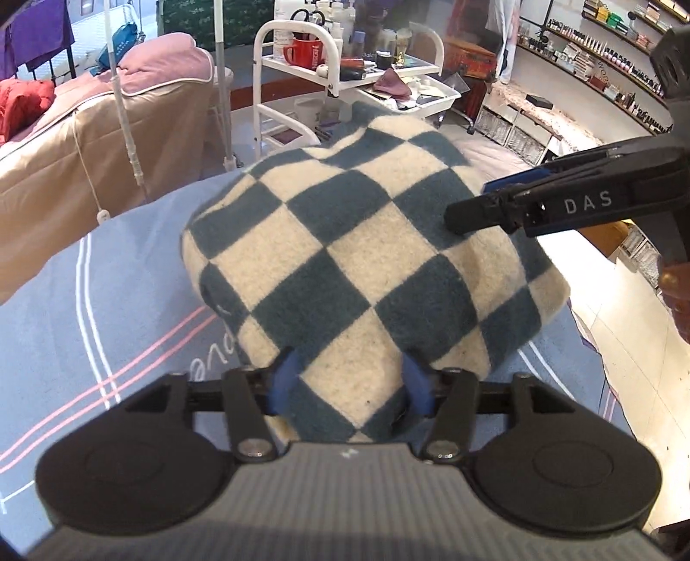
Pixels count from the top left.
**Question:** Give me the depth of the checkered knit at (362,259). Report lengths in inches. Return JSON.
**Answer:** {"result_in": 6.9}

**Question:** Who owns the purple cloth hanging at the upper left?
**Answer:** The photo does not show who owns it.

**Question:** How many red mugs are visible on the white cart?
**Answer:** There is one red mug on the white cart.

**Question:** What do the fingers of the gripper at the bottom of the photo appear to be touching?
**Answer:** They appear to be touching a soft fabric item with a dark and cream checkered pattern.

